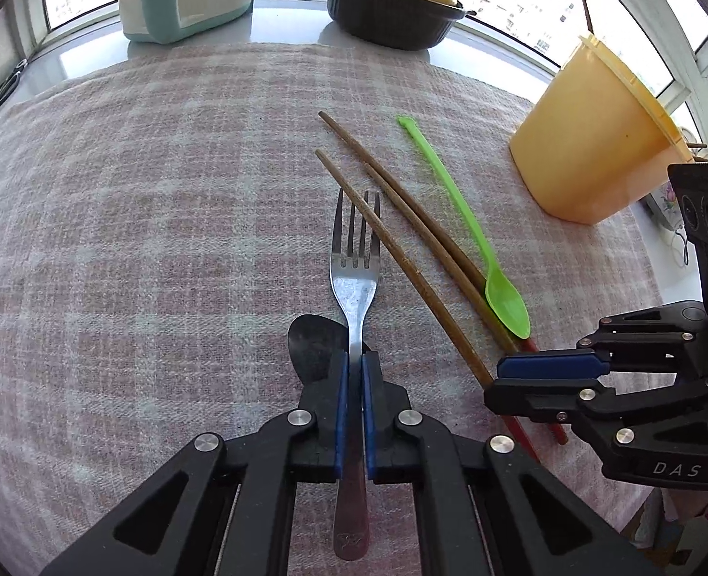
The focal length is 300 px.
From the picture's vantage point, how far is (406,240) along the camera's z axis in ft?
0.528

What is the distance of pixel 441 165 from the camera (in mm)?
182

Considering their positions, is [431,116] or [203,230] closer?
[203,230]

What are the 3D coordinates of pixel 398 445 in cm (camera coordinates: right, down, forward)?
(1.2, 4.2, 7.2)

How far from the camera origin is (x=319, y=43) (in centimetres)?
22.2

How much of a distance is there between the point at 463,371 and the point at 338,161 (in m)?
0.139

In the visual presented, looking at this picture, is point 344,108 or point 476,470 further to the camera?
point 344,108

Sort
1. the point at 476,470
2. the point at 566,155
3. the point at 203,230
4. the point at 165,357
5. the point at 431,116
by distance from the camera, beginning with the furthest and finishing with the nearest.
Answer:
the point at 431,116
the point at 566,155
the point at 203,230
the point at 165,357
the point at 476,470

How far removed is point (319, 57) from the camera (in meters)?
0.208

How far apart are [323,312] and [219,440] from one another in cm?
8.0

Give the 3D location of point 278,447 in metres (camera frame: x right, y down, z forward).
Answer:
(-0.019, 0.040, 0.066)

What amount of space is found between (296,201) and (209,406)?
0.110 m

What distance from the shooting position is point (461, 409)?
137 mm

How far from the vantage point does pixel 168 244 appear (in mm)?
127

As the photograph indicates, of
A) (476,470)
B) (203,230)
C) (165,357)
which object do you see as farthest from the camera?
(203,230)

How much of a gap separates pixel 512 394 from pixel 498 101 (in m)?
0.311

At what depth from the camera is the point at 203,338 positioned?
119 mm

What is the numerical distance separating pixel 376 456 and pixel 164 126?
0.217m

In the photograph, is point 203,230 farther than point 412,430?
Yes

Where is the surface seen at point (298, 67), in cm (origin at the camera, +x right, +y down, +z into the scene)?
(-4.6, -18.4, 19.6)

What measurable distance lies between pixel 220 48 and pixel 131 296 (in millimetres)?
241

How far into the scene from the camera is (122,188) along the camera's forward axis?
0.128 meters

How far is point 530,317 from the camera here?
16.7 cm
